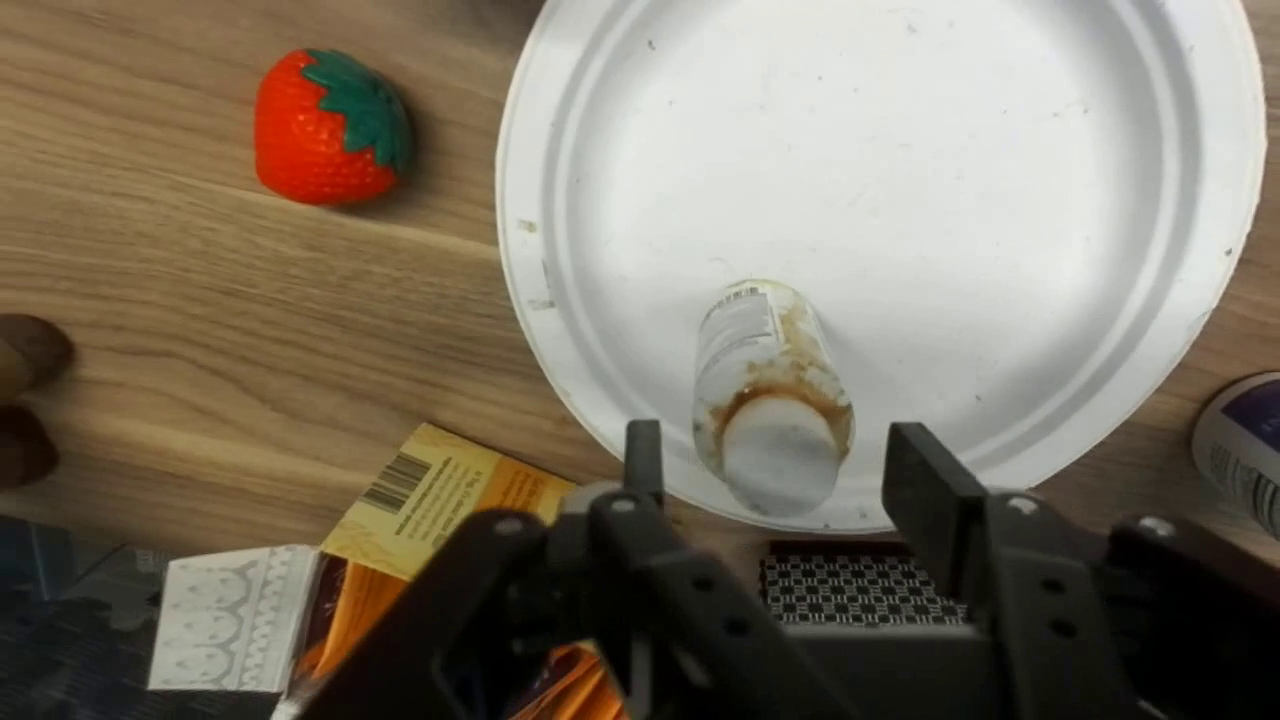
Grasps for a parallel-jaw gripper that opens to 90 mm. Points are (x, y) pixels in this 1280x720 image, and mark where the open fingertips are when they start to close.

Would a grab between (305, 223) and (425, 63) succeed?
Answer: Yes

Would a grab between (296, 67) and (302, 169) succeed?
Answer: No

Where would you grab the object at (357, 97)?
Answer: [[322, 12], [386, 227]]

